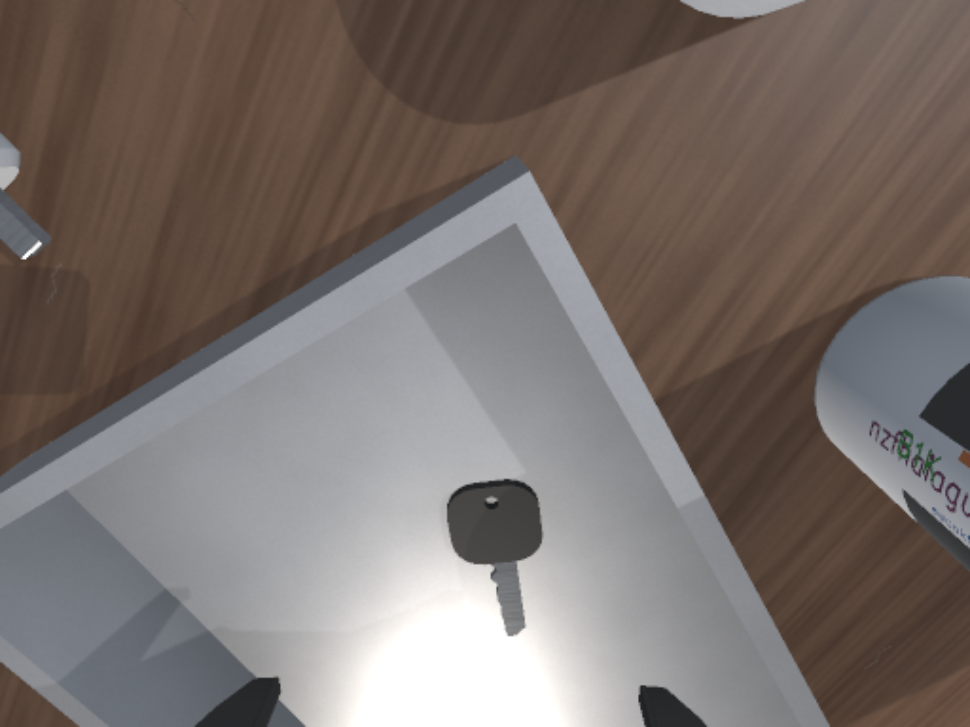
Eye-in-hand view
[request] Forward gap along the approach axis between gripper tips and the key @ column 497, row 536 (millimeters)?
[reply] 53 mm ahead.
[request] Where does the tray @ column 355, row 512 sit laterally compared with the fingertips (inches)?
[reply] About 1.3 in to the left.
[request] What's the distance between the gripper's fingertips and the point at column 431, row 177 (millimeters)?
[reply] About 111 mm.
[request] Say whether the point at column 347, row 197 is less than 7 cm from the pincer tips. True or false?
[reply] False.
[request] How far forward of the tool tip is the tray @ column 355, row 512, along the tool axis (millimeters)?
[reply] Still 54 mm.
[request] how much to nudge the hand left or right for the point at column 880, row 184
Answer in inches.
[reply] Approximately 3.8 in to the right.
